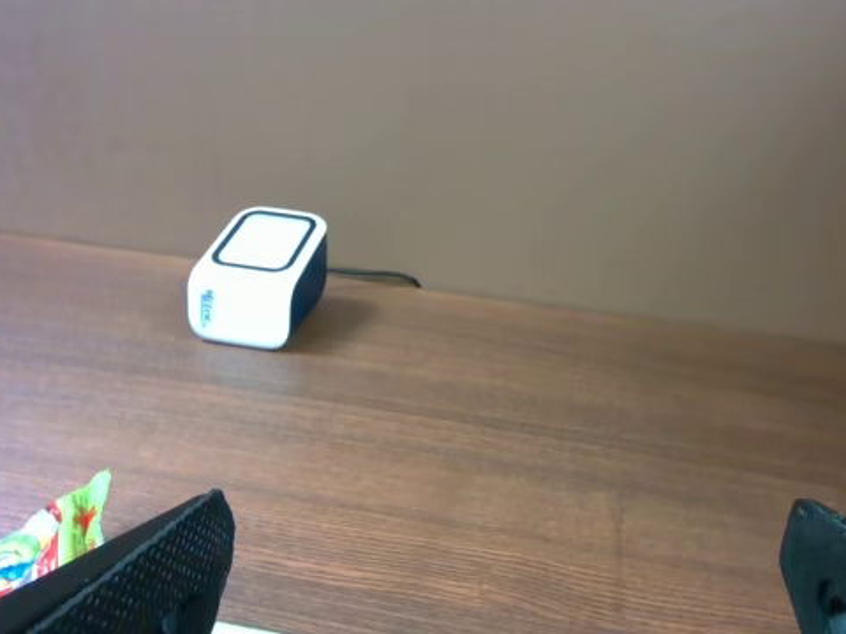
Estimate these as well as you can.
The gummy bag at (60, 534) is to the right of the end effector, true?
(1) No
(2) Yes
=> (1) No
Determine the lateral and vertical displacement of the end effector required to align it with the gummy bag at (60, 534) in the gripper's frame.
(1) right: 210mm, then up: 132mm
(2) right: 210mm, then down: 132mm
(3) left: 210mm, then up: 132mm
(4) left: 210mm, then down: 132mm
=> (4) left: 210mm, then down: 132mm
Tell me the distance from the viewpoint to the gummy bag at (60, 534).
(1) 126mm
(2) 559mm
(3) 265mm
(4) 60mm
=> (3) 265mm
